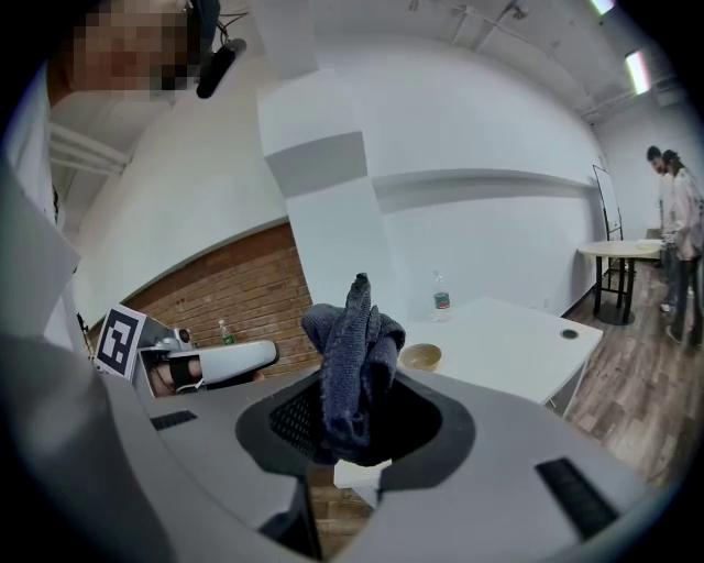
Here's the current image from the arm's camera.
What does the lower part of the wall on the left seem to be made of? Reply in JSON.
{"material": "brick"}
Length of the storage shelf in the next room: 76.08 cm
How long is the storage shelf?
76.08 cm
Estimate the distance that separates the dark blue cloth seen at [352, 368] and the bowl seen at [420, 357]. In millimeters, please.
Approximately 466 mm
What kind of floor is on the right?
Wood-look planks
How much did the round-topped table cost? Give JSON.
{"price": null, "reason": "can't tell from the photo"}
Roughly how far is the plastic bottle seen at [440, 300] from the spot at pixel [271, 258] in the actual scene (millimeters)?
Approximately 973 mm
